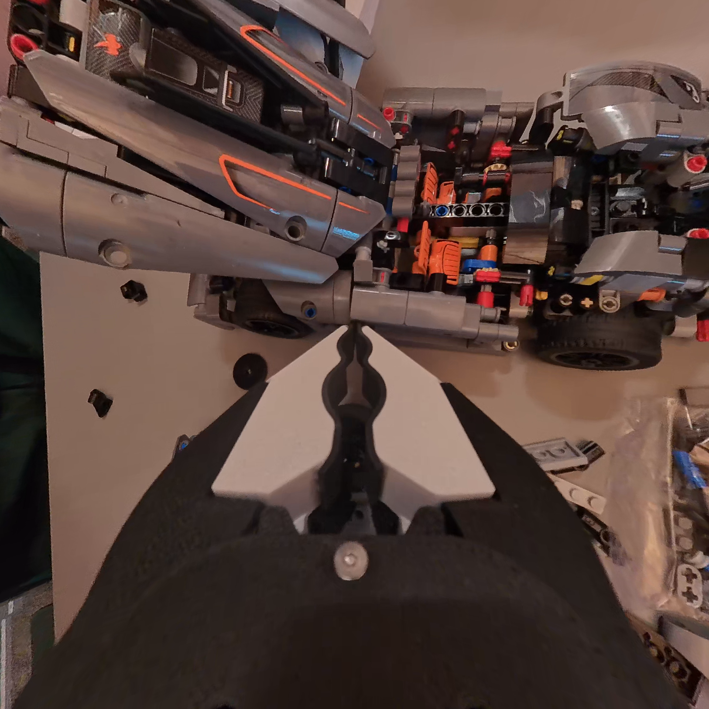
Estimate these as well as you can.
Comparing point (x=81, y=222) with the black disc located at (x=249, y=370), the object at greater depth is the black disc located at (x=249, y=370).
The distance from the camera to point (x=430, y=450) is 2.9 inches.
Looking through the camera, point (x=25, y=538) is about 10.0 inches away.
